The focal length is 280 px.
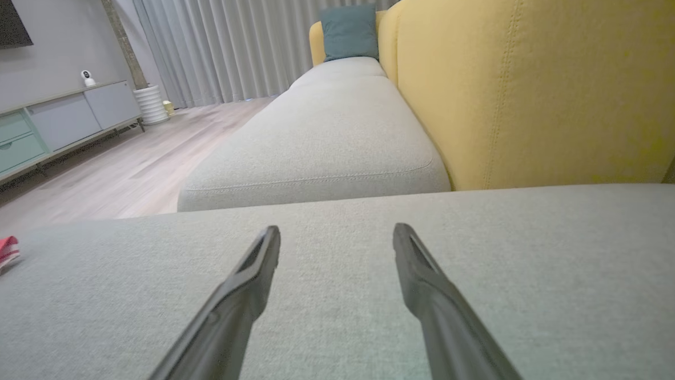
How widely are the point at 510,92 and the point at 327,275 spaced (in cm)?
35.3

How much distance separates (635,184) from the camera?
0.336 metres

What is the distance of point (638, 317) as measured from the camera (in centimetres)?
16.4

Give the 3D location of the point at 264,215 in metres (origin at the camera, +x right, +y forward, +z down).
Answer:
(-0.092, 0.353, 0.032)

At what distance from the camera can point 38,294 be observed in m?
0.258

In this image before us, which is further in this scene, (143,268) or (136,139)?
(136,139)

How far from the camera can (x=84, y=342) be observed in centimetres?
19.7

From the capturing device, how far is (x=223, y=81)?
3.496 m

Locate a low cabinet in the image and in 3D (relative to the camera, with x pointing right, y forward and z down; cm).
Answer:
(36, 132), at (-205.1, 182.7, -39.9)

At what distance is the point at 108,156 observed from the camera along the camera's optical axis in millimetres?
2204

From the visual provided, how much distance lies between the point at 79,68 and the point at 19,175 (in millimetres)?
1111

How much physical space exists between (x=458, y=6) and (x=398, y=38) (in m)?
0.932

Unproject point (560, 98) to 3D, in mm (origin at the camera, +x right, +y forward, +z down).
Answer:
(290, 371, -119)

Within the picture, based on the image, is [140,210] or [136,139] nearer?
[140,210]

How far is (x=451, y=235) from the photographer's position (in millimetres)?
259

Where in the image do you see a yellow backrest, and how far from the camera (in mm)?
(538, 80), 368 mm

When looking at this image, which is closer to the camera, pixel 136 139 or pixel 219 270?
pixel 219 270

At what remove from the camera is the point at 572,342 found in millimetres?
156

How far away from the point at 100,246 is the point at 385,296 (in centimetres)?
35.4
